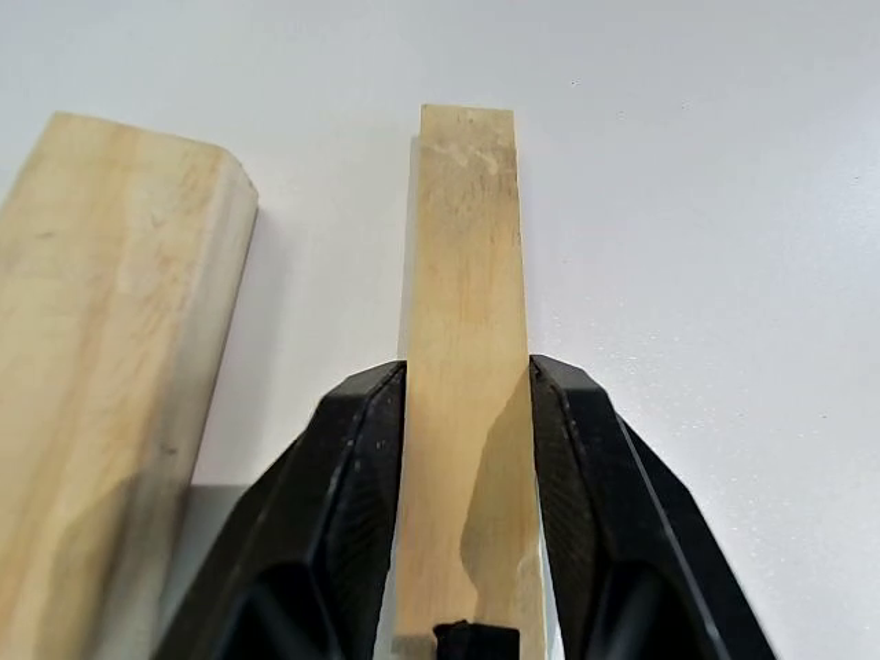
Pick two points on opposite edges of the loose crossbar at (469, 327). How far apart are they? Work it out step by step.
Real span ≈ 13.4 cm
Endpoints: (469, 107), (469, 622)
Apparent span = 622 - 107 = 515 px
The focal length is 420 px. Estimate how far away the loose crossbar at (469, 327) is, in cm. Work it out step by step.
Depth = focal length * real span / apparent span = 420 * 13.4 / 515 = 10.9 cm
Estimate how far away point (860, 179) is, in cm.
15.2
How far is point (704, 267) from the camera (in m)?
0.130
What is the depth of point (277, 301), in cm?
11.5
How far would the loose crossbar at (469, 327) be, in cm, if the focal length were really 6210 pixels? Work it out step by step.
Depth = focal length * real span / apparent span = 6210 * 13.4 / 515 = 161.6 cm
